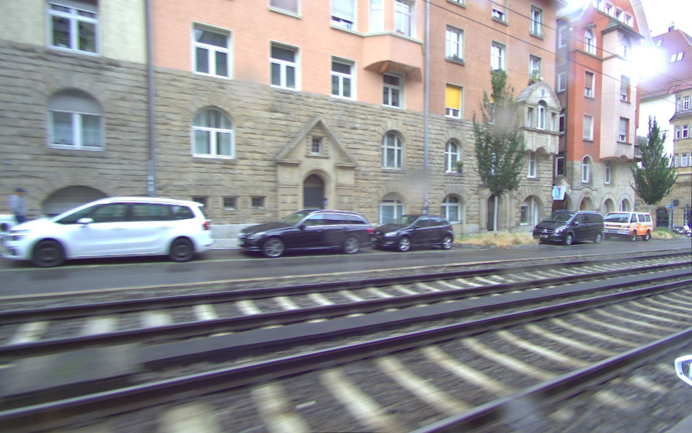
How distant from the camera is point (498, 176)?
18.4 m

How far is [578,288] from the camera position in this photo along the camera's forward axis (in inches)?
285

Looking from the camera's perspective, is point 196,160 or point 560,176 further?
point 560,176

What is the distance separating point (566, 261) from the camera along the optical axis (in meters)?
11.3

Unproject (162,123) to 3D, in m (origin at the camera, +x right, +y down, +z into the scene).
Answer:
(-7.17, -3.53, 13.64)

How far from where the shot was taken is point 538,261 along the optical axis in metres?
10.7

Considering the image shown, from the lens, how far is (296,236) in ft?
37.9

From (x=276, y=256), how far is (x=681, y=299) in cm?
971

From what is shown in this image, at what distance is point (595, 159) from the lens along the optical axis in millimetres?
30766

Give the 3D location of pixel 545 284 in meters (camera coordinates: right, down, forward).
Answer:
(4.10, 1.31, 7.40)

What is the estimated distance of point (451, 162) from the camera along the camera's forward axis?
22648 mm

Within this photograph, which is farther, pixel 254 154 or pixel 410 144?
pixel 410 144

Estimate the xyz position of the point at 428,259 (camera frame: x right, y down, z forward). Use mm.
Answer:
(2486, 1207, 11018)

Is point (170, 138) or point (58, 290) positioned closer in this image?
point (58, 290)

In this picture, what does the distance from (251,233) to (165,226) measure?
2.43m

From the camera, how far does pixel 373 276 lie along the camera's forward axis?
301 inches

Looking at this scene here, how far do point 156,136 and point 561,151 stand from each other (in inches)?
1165

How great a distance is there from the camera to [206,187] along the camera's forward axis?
47.5ft

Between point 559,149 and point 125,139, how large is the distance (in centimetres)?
3061

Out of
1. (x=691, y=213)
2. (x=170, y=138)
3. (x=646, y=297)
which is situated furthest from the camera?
(x=691, y=213)

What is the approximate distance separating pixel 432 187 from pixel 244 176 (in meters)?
11.0

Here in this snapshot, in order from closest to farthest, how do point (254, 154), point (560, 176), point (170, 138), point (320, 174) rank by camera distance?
1. point (170, 138)
2. point (254, 154)
3. point (320, 174)
4. point (560, 176)

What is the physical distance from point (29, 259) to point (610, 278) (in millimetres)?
13827
